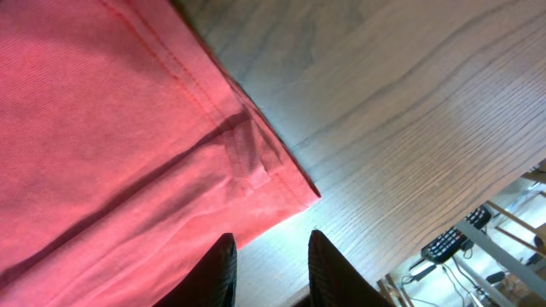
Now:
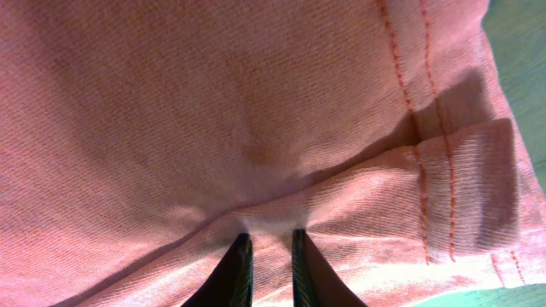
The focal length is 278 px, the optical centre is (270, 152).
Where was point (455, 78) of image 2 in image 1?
[236, 109]
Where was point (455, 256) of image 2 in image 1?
[260, 193]
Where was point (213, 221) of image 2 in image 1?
[130, 191]
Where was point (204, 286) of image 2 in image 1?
on the gripper
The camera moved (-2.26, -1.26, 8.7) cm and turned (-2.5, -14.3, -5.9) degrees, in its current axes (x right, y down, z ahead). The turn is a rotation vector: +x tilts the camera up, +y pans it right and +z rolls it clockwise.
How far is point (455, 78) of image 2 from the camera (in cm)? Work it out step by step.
Same point in image 1: (236, 109)
Lens distortion: small
With the camera's turn undone = (236, 109) rotated by (2.5, 14.3, 5.9) degrees = (311, 97)
Disparity in x = 311 − 455 = -144 px
Pixels from centre = 311 − 270 = 41 px
Depth = (focal length × move right − pixels from centre × move ahead) ÷ disparity = (278 × (-2.26) − 41 × 8.7) ÷ (-144) = (-628.28 − 356.7) ÷ (-144) = -984.98 ÷ (-144) = 6.8 cm
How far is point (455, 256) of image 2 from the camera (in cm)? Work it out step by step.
Same point in image 1: (260, 193)
Lens distortion: small
With the camera's turn undone = (260, 193) rotated by (2.5, 14.3, 5.9) degrees = (326, 184)
Disparity in x = 326 − 455 = -129 px
Pixels from centre = 326 − 270 = 56 px
Depth = (focal length × move right − pixels from centre × move ahead) ÷ disparity = (278 × (-2.26) − 56 × 8.7) ÷ (-129) = (-628.28 − 487.2) ÷ (-129) = -1115.48 ÷ (-129) = 8.6 cm
